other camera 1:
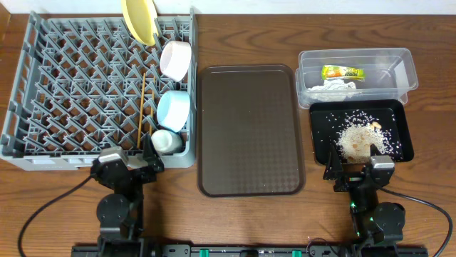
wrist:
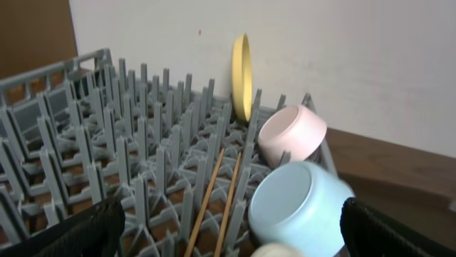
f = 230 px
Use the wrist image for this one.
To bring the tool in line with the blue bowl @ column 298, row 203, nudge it right.
